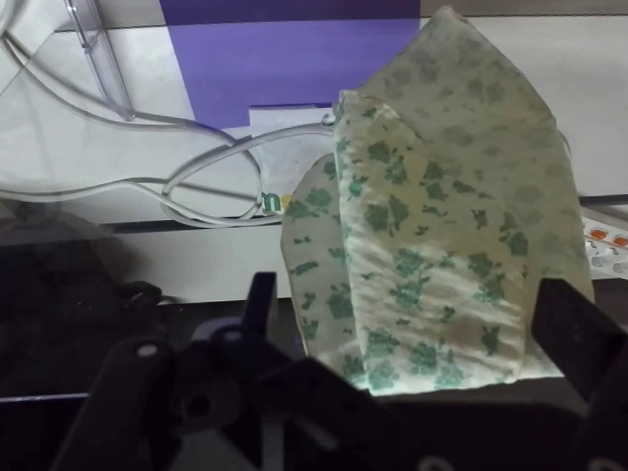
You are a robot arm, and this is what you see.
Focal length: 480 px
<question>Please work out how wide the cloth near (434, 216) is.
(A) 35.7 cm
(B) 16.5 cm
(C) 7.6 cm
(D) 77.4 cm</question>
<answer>(B)</answer>
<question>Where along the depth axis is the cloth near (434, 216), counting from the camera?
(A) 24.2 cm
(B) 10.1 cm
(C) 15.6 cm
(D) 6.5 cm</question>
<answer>(A)</answer>
